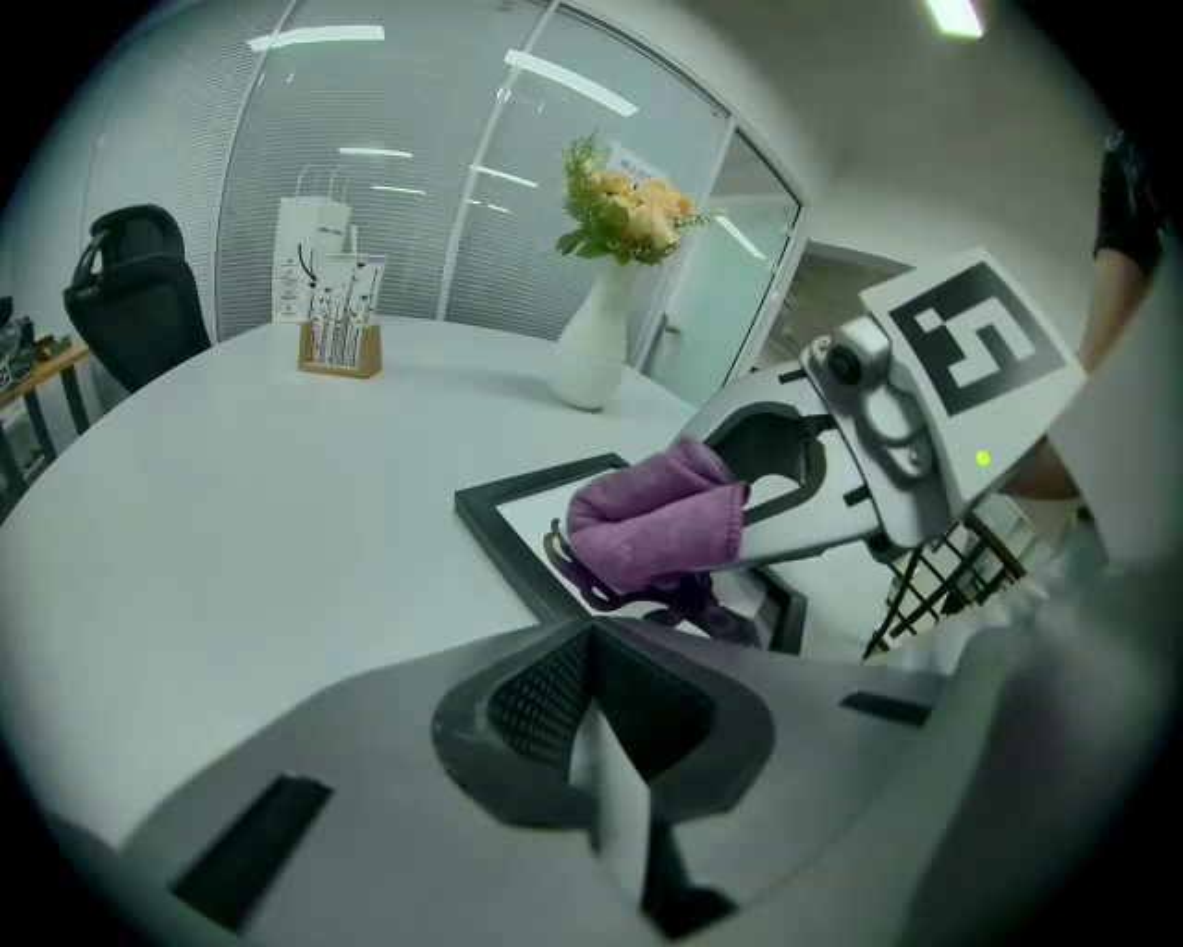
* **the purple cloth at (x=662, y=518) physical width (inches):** 2.1
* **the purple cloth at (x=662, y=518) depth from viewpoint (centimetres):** 11.9
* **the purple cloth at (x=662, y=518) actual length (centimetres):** 8.3
